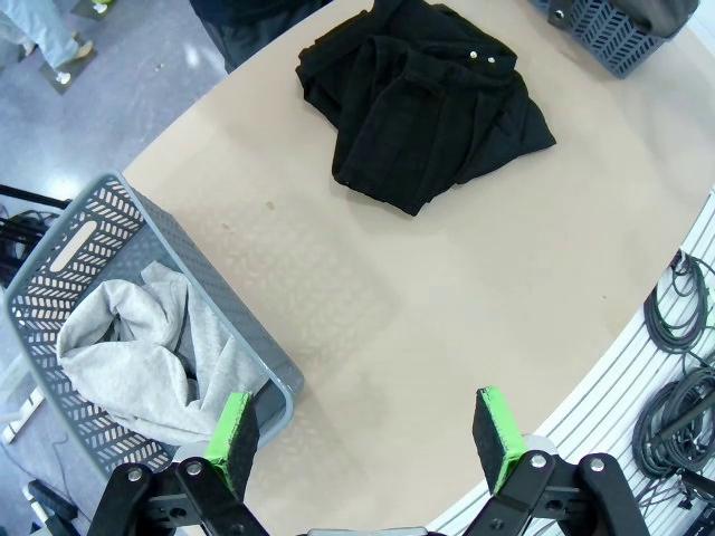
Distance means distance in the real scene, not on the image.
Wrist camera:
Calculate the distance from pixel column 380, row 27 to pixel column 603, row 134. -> 13.0 in
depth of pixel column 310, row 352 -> 17.4 in
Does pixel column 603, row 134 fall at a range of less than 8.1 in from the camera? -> Nope
